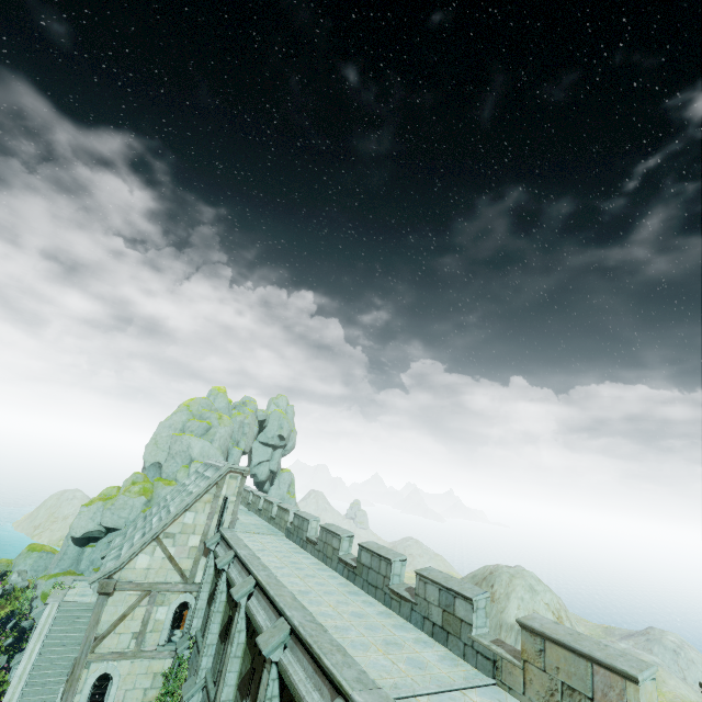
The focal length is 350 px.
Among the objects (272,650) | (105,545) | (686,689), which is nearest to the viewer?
(272,650)

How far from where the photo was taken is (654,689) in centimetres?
609

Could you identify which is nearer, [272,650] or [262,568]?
[272,650]

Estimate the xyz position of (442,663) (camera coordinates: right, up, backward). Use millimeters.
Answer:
(2189, -7460, -8391)

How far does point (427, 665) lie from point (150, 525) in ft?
58.5

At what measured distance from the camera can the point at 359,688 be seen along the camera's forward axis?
658 cm

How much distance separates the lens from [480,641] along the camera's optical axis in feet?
27.9

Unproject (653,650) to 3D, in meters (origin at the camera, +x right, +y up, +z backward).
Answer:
(39.31, -39.02, -45.66)

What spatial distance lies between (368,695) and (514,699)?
3.51 metres

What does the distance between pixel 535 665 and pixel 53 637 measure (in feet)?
88.0

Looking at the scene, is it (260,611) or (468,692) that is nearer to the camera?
(468,692)

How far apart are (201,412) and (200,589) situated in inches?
872

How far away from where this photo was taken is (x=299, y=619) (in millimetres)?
9172

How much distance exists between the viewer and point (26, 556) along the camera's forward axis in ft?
104

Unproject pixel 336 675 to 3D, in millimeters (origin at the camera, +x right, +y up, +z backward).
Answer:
(-293, -6417, -6949)

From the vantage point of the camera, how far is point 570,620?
3466cm

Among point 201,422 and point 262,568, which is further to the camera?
point 201,422

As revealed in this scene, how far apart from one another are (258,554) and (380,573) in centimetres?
609

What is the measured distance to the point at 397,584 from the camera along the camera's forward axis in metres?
11.9

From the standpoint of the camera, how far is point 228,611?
46.9ft

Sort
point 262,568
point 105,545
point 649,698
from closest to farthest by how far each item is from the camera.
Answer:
point 649,698 < point 262,568 < point 105,545

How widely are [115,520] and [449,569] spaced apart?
7057 centimetres

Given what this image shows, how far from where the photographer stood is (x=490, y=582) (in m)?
38.6
